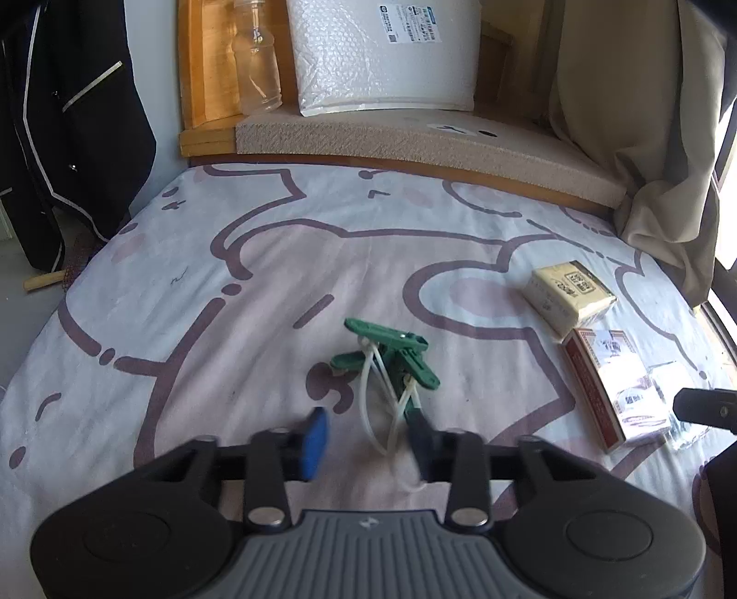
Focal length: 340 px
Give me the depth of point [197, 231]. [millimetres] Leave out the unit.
276
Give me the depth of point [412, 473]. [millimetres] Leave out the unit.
152
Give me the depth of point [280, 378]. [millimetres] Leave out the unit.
181
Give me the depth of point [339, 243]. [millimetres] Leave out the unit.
275
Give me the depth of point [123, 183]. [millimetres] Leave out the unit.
338
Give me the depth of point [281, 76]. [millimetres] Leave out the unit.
373
